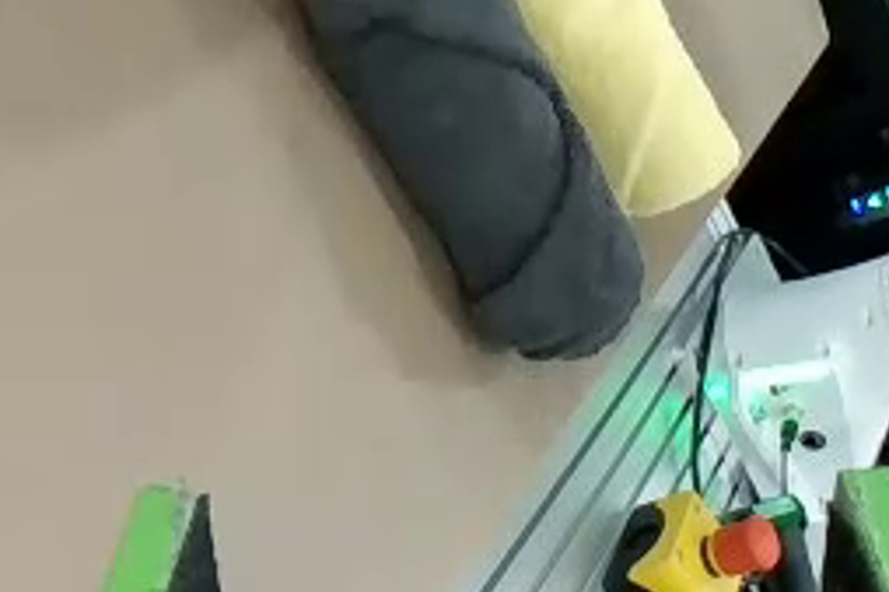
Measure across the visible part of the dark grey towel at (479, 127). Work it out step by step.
True size ≈ 7.5 cm
Edge pixels: (395, 176), (553, 85)
Size in the image = √((553 − 395)² + (176 − 85)²) = 182 px
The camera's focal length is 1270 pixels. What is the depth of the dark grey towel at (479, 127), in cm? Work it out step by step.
Distance from the camera = focal length × true size / size in the image = 1270 × 7.5 / 182 = 52.3 cm
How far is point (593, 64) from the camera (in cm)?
63.5
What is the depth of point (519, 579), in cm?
75.2
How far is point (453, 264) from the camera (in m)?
0.535
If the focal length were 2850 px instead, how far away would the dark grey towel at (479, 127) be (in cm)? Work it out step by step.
Distance from the camera = focal length × true size / size in the image = 2850 × 7.5 / 182 = 117.4 cm
